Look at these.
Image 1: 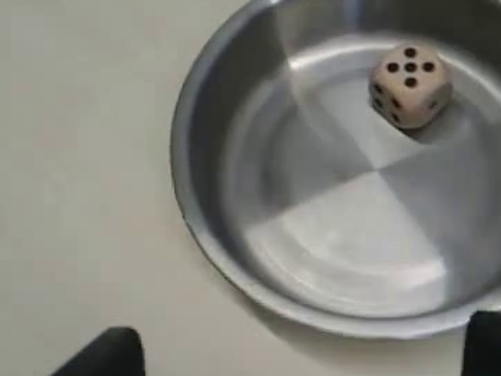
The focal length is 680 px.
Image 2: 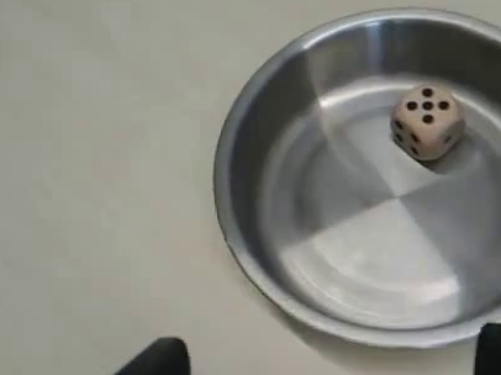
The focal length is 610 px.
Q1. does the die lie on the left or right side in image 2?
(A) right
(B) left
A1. A

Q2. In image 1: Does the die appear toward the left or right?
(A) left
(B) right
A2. B

